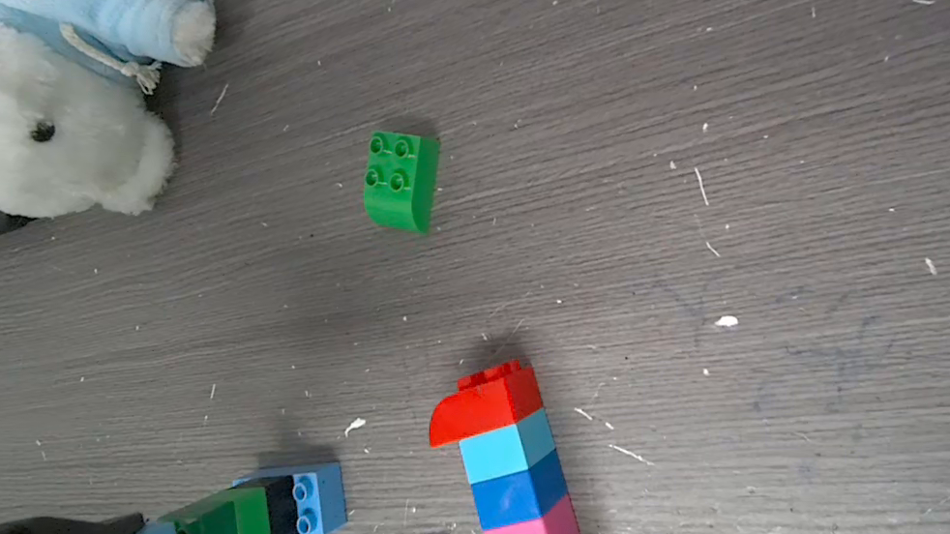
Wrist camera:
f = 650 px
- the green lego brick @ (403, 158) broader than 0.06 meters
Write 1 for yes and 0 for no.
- 0
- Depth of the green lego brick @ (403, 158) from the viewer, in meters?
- 0.336 meters.
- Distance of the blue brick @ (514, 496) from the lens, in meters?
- 0.288 meters.
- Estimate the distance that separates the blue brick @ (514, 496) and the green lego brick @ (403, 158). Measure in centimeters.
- 16.2 centimeters.
